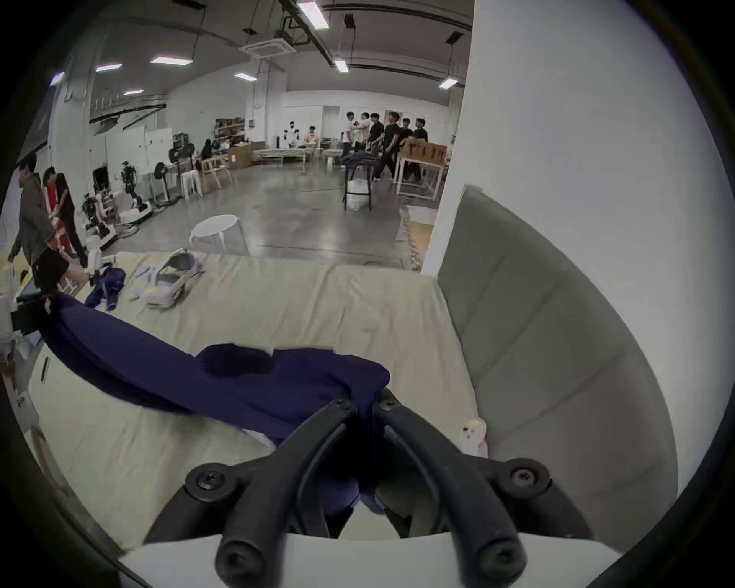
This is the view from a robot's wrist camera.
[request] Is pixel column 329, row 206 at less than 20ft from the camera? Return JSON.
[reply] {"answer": true}
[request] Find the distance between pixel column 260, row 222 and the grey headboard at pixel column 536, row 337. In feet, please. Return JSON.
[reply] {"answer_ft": 8.7}
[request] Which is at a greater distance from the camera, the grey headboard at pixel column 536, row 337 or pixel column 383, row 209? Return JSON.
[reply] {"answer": "pixel column 383, row 209"}
